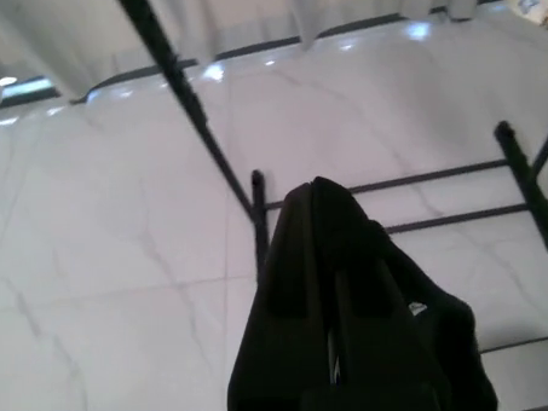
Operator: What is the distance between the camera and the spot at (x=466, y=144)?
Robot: 1128 millimeters
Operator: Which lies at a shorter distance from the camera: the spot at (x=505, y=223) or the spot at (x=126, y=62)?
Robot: the spot at (x=505, y=223)
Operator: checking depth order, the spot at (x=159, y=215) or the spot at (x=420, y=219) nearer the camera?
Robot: the spot at (x=420, y=219)
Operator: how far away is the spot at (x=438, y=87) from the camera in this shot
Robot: 1251 millimeters
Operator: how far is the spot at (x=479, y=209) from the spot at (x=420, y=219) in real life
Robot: 154 millimeters
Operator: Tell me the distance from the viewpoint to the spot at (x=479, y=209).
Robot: 1026 millimeters
